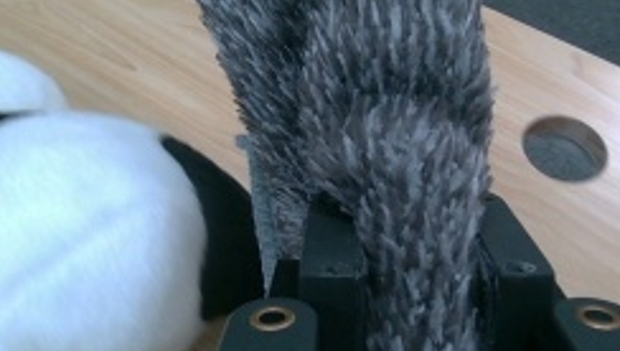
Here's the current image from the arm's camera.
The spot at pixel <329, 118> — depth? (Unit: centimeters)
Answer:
I'd say 9.5 cm.
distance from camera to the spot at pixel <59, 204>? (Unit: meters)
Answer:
It's about 0.171 m away.
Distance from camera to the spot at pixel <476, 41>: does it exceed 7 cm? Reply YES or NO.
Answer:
YES
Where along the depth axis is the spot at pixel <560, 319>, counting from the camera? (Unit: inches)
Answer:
2.7 in.
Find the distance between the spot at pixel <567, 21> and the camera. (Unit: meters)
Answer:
Around 1.337 m.
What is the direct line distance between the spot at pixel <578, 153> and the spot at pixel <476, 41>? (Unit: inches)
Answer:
Just about 10.2 in.
